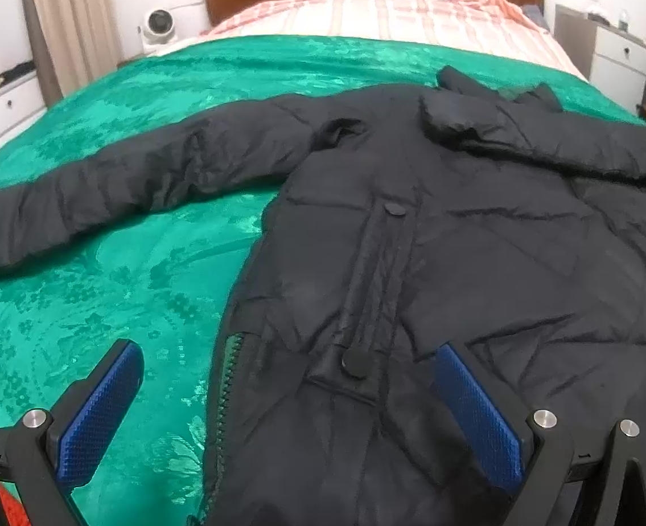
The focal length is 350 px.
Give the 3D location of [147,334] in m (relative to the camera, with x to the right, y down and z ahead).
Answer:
(-0.095, 0.040, 0.175)

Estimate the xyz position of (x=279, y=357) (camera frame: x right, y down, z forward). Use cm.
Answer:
(-1.7, 3.8, 14.0)

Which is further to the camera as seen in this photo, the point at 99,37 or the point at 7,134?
the point at 99,37

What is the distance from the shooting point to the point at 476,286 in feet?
0.53

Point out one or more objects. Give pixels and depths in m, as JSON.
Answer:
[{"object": "green patterned bedspread", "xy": [74, 310], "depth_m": 0.183}]

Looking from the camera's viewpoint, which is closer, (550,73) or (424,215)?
(424,215)

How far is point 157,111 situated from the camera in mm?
444

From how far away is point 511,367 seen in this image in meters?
0.12

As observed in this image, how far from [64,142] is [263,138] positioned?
35.9 centimetres

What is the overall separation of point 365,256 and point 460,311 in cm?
5.7

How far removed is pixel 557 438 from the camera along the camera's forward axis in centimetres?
5.9

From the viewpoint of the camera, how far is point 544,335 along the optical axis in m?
0.13

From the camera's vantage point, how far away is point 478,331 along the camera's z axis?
142mm

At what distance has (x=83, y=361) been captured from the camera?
6.22 inches

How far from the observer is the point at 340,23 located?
109.0 centimetres

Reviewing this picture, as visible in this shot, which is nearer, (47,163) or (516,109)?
(516,109)

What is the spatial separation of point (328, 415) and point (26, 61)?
7.055 feet

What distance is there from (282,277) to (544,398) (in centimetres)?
12.7
